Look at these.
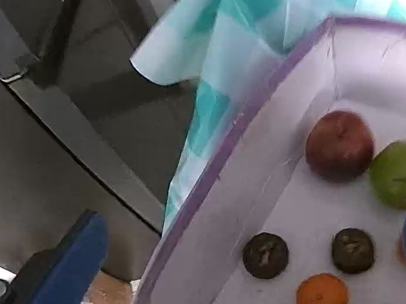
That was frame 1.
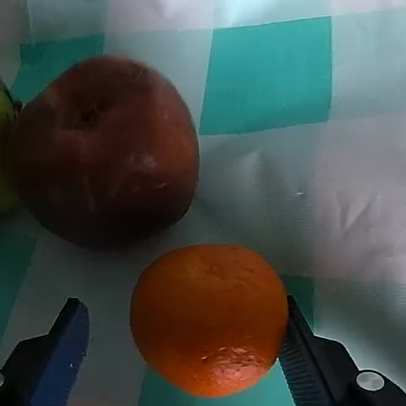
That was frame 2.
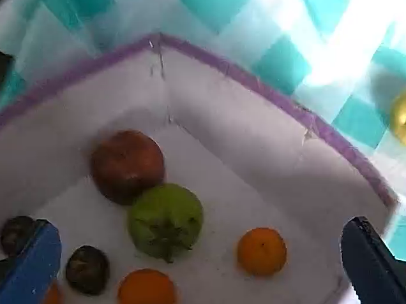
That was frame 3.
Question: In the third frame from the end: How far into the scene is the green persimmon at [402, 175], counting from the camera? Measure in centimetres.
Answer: about 27 cm

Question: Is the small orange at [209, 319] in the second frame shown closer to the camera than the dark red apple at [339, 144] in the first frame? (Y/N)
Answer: Y

